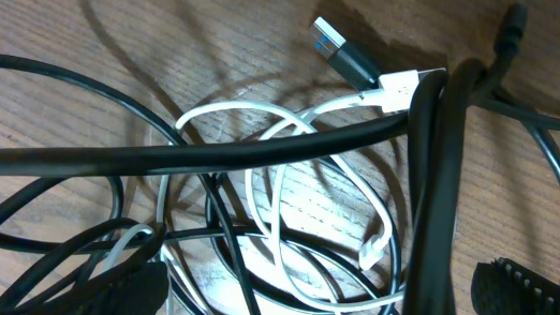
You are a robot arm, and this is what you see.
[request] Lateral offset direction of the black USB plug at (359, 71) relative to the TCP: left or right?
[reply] Right.
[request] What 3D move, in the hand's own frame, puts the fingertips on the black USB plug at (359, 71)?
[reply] Right: 15 mm, up: 44 mm, forward: 56 mm.
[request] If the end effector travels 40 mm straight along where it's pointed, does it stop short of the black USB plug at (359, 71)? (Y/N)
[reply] Y.
